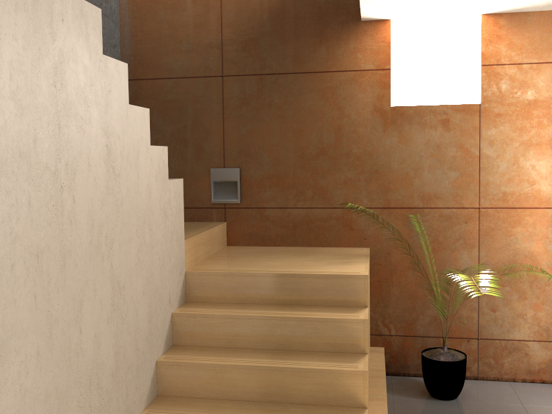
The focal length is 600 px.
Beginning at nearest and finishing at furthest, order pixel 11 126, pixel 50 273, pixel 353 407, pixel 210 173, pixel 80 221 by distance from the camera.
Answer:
pixel 11 126, pixel 50 273, pixel 80 221, pixel 353 407, pixel 210 173

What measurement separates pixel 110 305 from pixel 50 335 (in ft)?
1.53

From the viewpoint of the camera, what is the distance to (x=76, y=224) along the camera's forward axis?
2.19m

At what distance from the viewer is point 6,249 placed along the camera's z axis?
5.80 ft

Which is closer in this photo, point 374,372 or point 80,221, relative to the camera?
point 80,221

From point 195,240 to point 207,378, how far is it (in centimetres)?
96

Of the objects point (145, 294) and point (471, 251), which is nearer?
point (145, 294)

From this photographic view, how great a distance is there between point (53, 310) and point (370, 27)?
9.90 ft

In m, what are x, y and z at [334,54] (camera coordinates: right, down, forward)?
(0.41, -1.08, 4.21)

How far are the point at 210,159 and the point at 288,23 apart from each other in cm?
114

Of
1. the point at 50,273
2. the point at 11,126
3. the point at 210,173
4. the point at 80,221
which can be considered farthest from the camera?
the point at 210,173

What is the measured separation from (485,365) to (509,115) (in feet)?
5.69

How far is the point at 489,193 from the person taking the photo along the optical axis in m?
4.12

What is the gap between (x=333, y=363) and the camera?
9.64 feet

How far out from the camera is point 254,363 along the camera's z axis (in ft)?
9.70

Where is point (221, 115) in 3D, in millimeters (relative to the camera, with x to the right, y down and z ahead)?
(-402, -677, 4375)

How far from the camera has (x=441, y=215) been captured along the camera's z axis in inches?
165

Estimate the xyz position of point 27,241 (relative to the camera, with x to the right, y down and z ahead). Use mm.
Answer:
(-789, 110, 1877)

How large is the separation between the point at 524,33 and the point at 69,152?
3.19 m

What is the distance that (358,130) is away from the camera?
4227 millimetres

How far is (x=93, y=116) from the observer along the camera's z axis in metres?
2.32

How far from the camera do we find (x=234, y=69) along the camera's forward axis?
4335 millimetres
